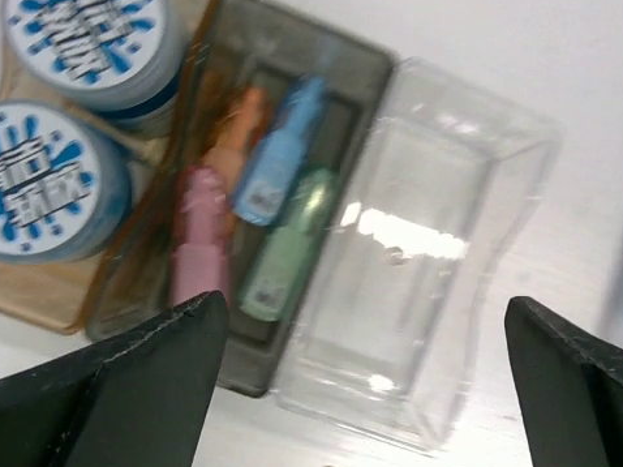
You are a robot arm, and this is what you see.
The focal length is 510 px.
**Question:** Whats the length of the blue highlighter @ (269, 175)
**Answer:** About 9 centimetres.

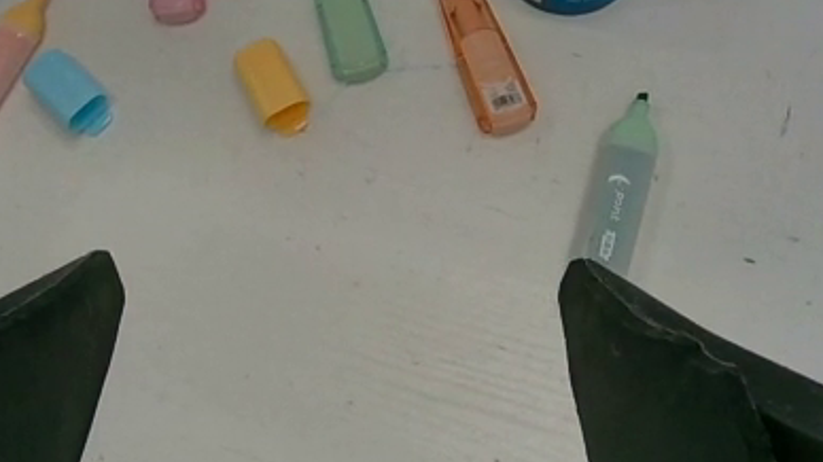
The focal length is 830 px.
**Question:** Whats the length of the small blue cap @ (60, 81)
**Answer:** About 5 centimetres.

